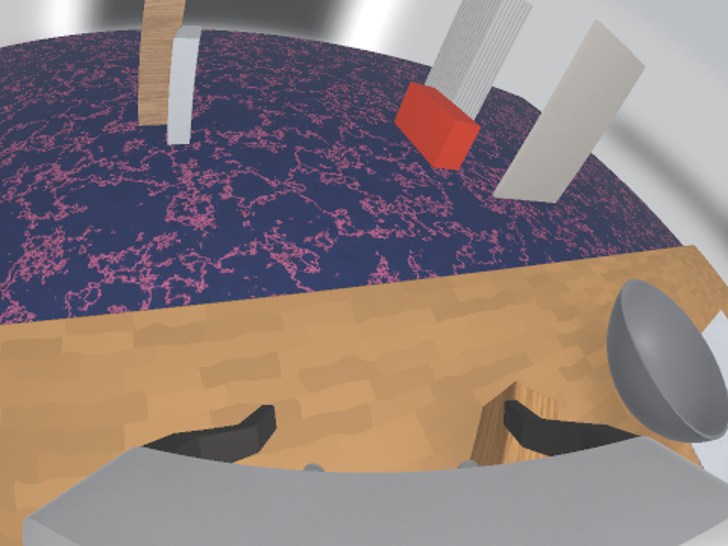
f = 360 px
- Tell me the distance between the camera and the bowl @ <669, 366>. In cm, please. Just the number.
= 26.0
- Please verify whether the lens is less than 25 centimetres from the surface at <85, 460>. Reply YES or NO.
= YES
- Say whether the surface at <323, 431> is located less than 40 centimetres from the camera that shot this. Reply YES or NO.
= YES
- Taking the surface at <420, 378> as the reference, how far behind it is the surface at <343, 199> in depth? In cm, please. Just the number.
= 135.9
